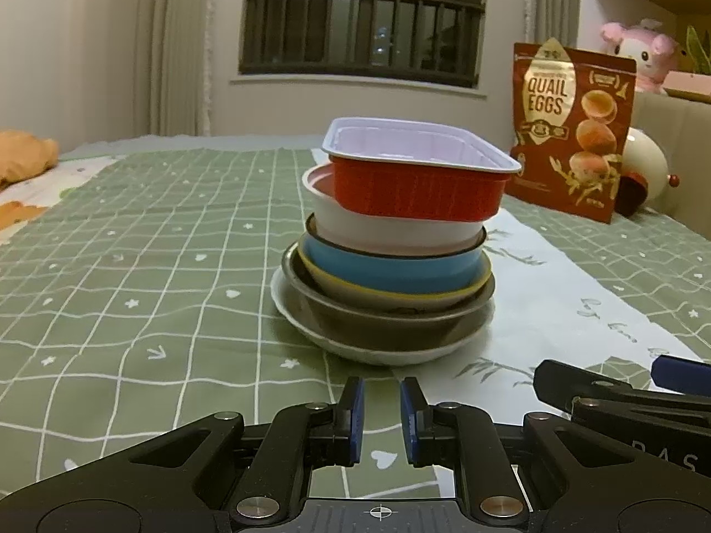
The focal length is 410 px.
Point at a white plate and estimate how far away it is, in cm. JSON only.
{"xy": [378, 356], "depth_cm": 26.9}
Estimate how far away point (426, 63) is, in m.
2.207
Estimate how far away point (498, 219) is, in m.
0.640
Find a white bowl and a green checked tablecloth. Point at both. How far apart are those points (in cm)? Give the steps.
White bowl: pixel (378, 227), depth ≈ 24.8 cm
Green checked tablecloth: pixel (102, 264), depth ≈ 39.1 cm
Offset across the image ≈ 31.2 cm
Depth offset = 39.1 - 24.8 = 14.3 cm
Distance = sqrt(offset across the image^2 + depth offset^2) = sqrt(31.2^2 + 14.3^2) = 34.3 cm
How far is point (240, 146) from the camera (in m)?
1.121
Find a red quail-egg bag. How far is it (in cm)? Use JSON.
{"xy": [572, 127], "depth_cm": 72.7}
